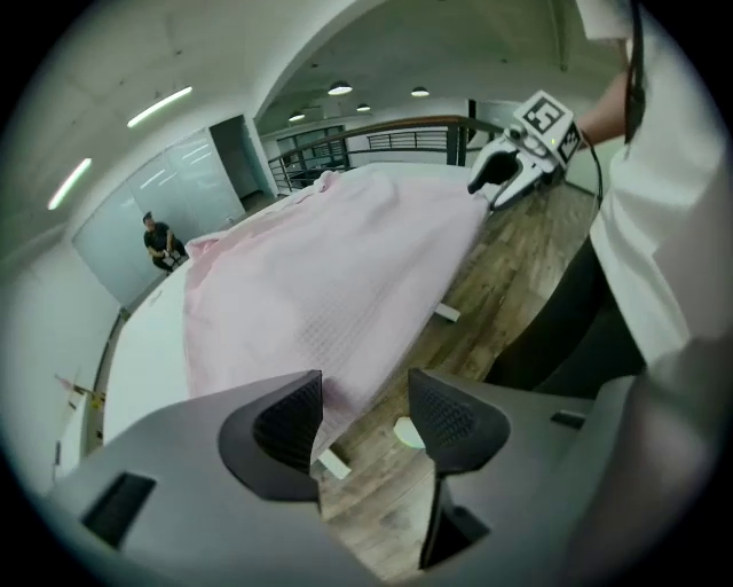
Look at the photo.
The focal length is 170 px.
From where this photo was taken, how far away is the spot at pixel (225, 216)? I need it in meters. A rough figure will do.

about 3.48 m

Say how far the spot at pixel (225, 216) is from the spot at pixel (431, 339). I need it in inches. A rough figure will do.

about 204 in

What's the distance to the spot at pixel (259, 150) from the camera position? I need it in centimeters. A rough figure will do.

about 322 cm

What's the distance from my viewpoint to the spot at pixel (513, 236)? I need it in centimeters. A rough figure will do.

about 139 cm

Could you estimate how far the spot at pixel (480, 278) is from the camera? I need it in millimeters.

about 1142 mm

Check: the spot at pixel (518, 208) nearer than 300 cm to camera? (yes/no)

yes

